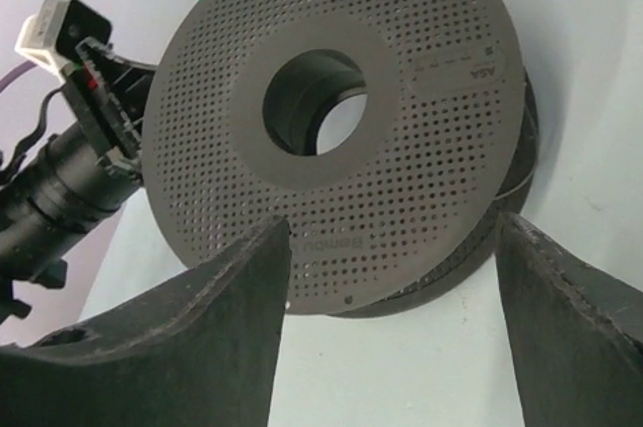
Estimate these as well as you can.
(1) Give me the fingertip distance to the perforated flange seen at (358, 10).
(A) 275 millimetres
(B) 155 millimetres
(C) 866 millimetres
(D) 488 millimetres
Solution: (B) 155 millimetres
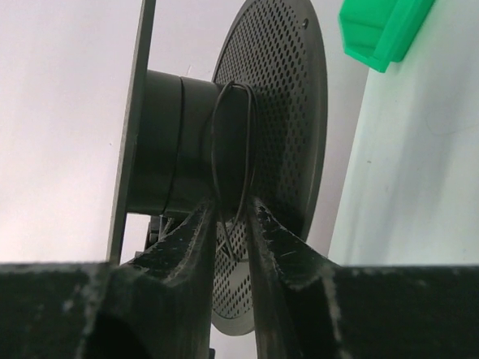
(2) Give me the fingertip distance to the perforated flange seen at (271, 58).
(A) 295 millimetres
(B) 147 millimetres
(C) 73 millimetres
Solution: (C) 73 millimetres
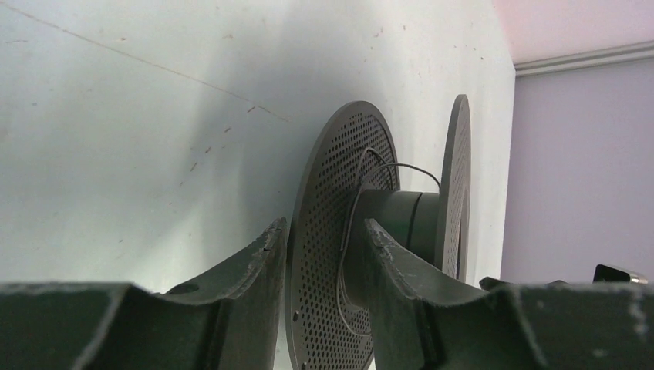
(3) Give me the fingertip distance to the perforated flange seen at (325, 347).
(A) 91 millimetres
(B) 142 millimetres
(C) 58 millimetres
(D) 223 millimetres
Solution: (A) 91 millimetres
